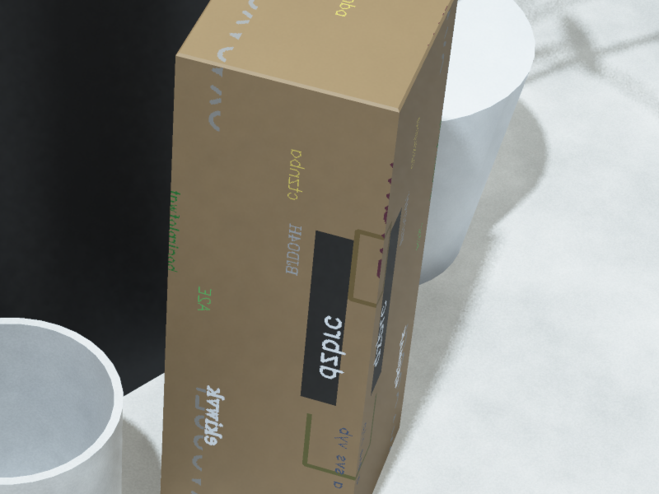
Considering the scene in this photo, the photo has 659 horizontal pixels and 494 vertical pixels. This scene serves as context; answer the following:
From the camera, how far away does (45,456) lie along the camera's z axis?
0.819 metres

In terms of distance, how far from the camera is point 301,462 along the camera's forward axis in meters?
0.793

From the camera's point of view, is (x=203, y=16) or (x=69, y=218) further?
(x=69, y=218)

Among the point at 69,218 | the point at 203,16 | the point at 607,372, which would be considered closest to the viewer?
the point at 203,16

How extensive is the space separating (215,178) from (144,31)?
0.228ft

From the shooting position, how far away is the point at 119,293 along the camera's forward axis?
0.833 meters

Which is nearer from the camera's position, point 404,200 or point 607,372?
point 404,200

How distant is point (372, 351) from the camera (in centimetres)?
75.3

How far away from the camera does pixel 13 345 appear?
78.3cm

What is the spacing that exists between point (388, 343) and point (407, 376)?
111mm

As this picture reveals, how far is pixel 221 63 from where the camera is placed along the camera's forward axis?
2.267ft

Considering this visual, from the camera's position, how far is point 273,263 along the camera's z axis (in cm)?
73.7

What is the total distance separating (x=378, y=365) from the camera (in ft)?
2.539

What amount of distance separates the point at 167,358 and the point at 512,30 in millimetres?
213

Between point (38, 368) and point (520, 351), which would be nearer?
point (38, 368)

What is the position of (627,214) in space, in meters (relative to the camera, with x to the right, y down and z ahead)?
(0.129, -0.014, 0.976)

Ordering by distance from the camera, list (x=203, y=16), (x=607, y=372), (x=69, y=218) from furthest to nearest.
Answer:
(x=607, y=372), (x=69, y=218), (x=203, y=16)

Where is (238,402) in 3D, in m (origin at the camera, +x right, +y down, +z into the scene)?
(-0.032, 0.054, 0.784)

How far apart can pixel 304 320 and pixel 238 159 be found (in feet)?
0.219

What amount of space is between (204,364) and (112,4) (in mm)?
129

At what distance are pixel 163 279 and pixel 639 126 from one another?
0.905ft

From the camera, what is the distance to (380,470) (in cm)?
84.8

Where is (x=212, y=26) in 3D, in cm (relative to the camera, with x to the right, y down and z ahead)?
(-3.6, -6.9, 70.5)
